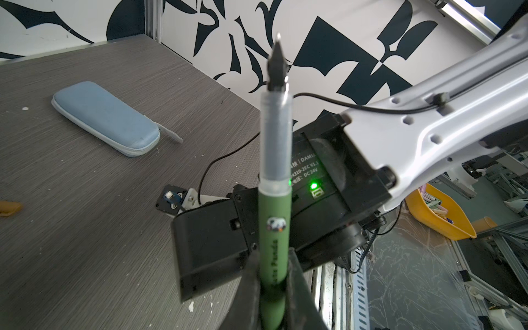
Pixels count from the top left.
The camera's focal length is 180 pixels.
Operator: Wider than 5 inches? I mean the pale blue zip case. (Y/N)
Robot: N
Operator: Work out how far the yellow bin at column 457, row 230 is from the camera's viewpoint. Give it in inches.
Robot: 24.9 inches
